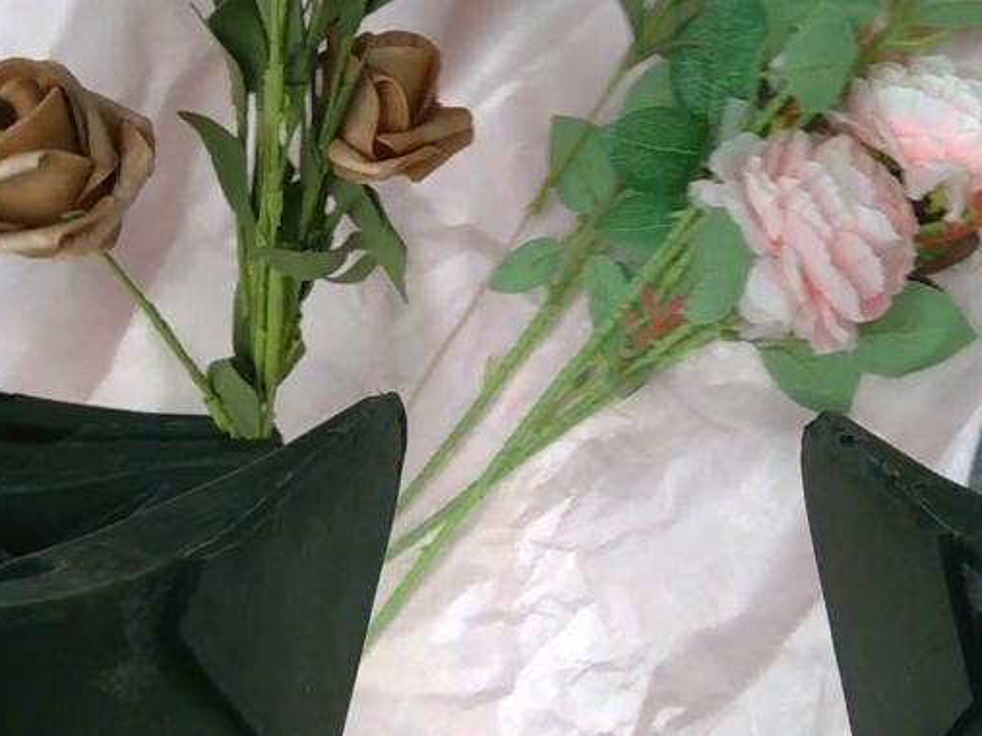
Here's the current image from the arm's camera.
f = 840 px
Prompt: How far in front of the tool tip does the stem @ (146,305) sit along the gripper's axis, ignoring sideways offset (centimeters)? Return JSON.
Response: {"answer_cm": 17.9}

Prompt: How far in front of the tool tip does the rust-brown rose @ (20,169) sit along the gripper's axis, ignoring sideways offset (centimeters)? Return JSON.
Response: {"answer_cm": 4.6}

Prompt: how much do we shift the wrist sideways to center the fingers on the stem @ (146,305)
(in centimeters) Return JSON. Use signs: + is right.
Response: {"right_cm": -22.2}

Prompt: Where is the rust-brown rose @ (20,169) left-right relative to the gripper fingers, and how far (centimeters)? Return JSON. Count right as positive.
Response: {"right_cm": -11.5}

